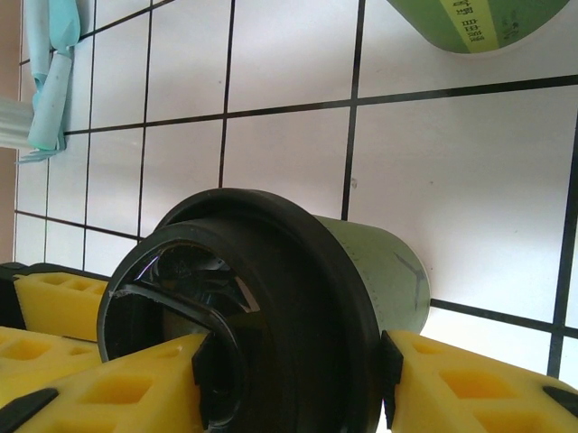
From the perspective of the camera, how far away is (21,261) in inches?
18.91

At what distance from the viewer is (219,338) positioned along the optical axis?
0.088 m

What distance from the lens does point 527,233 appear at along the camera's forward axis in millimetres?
149

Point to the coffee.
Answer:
[379,262]

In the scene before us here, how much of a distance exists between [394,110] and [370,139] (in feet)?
0.060

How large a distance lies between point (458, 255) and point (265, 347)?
12.1 centimetres

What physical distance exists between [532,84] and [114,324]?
0.597ft

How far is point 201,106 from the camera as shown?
267 millimetres

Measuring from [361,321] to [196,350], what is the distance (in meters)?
0.038

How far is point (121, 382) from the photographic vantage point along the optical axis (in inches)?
2.75

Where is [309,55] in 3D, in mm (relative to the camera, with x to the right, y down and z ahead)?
(12, -98, 212)

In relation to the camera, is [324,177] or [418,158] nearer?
[418,158]

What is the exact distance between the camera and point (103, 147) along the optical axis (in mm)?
351

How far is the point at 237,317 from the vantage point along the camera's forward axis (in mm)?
85

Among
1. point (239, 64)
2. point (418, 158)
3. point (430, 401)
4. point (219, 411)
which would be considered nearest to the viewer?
point (430, 401)

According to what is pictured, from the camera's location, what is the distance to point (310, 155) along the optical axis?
21.2cm

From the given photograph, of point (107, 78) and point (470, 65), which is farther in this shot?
point (107, 78)

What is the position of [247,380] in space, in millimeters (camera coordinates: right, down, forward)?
(-9, 36, 80)
